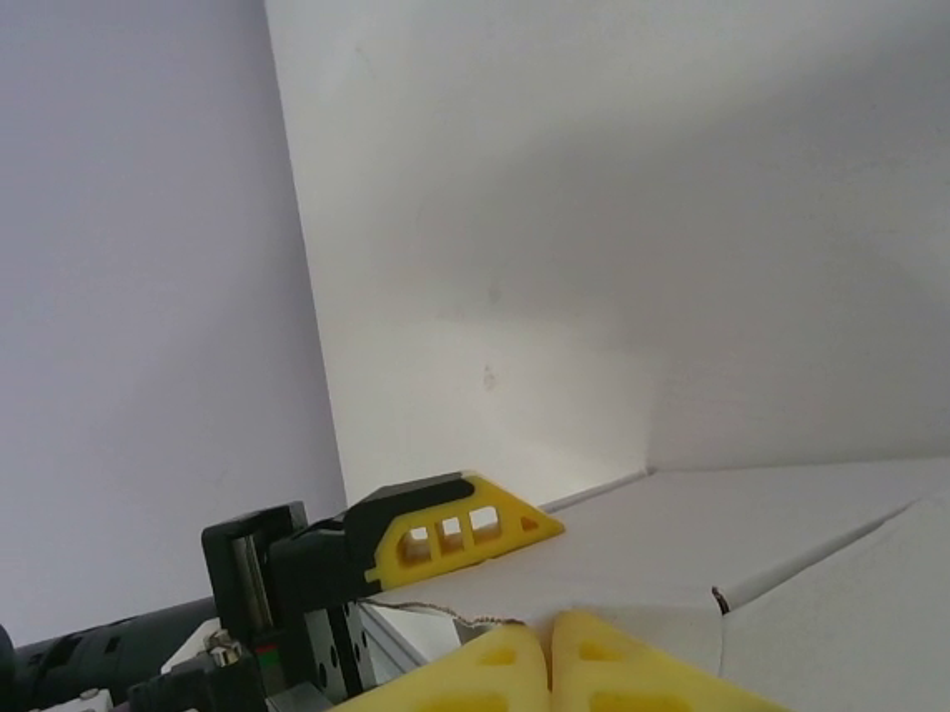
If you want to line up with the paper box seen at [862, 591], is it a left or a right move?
My answer: right.

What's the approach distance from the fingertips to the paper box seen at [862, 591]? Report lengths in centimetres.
Roughly 2.6 centimeters ahead of the tips.

